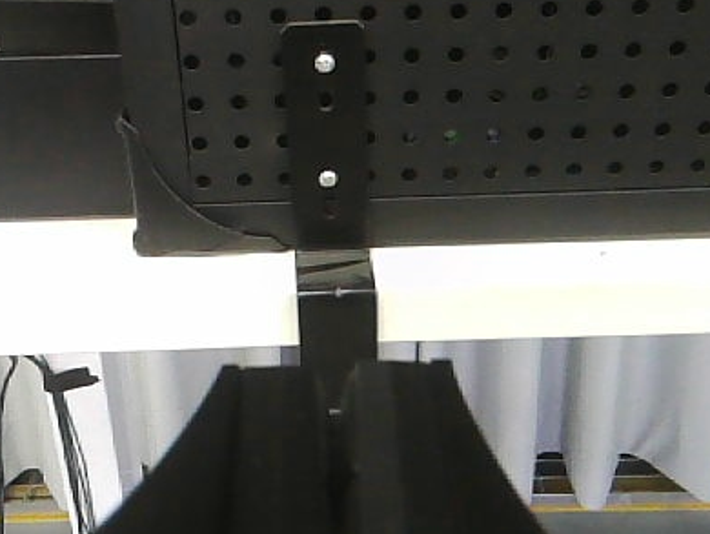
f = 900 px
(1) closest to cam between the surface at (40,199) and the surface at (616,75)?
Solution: the surface at (616,75)
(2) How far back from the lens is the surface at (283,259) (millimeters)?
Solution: 360 millimetres
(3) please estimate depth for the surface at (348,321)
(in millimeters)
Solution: 341 millimetres
